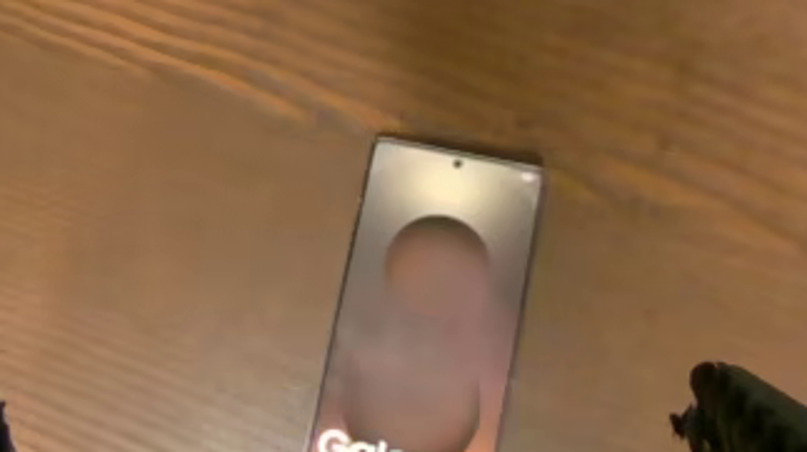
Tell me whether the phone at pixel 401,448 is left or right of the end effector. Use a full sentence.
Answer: Relative to the end effector, the phone at pixel 401,448 falls on the right.
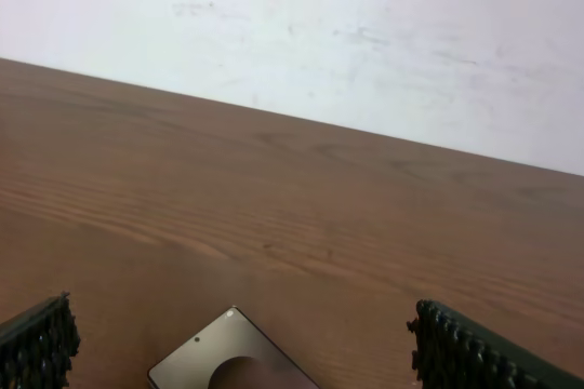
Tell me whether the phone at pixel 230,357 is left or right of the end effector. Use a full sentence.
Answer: Relative to the end effector, the phone at pixel 230,357 falls on the left.
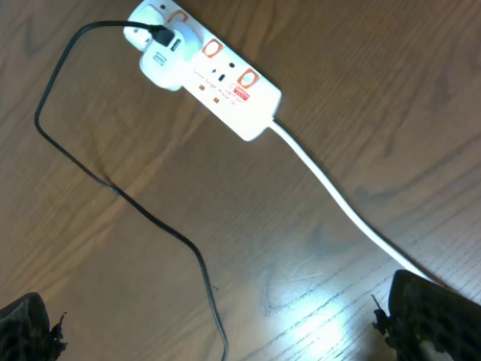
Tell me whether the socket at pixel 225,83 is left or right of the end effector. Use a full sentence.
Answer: Relative to the end effector, the socket at pixel 225,83 falls on the right.
